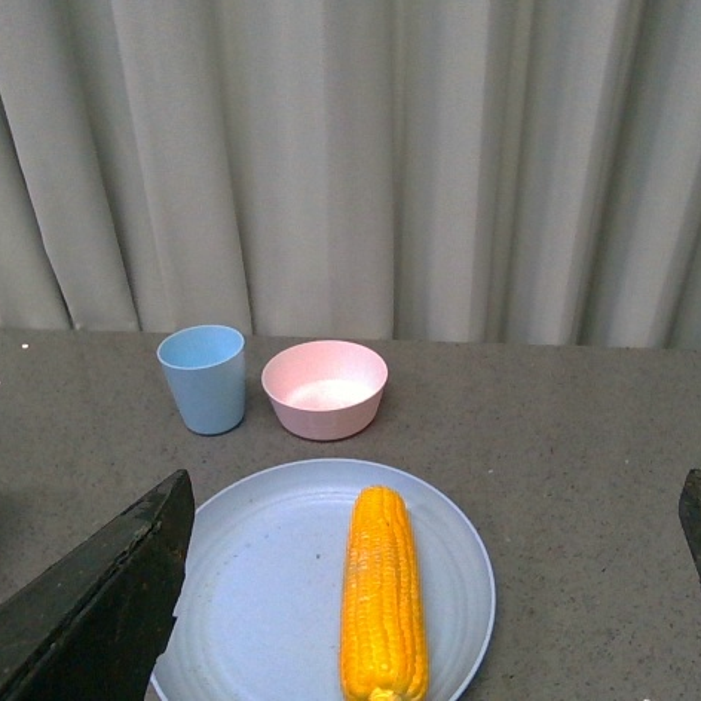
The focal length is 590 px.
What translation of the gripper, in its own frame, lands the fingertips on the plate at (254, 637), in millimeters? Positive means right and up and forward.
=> (-85, -272, 155)
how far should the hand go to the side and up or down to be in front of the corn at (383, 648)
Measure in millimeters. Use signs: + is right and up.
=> (-4, -228)
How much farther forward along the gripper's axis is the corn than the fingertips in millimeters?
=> 119
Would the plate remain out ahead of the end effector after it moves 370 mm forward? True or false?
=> False.
